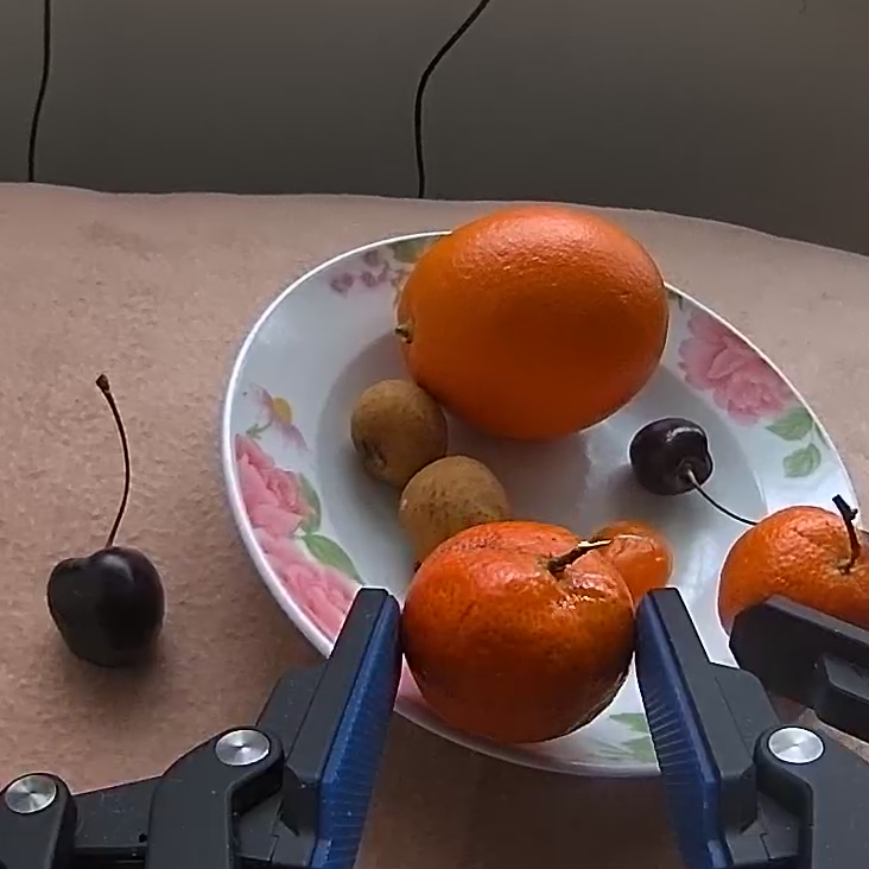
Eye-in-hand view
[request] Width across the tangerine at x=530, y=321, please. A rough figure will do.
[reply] Around 3 in.
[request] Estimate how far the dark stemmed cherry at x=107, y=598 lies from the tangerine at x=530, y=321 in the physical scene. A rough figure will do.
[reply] Around 5 in.
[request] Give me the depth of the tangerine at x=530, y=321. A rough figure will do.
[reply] Around 7 in.
